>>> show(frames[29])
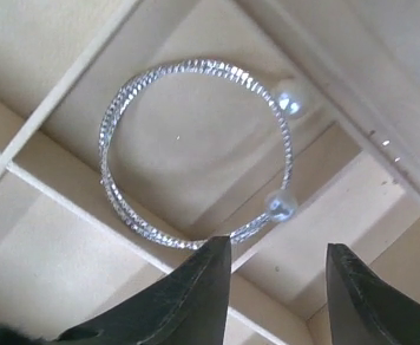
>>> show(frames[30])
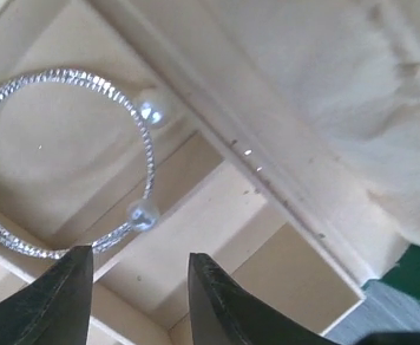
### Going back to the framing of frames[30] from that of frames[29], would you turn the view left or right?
right

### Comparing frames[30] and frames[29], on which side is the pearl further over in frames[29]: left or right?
right

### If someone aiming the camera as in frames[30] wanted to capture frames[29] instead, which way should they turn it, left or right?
left

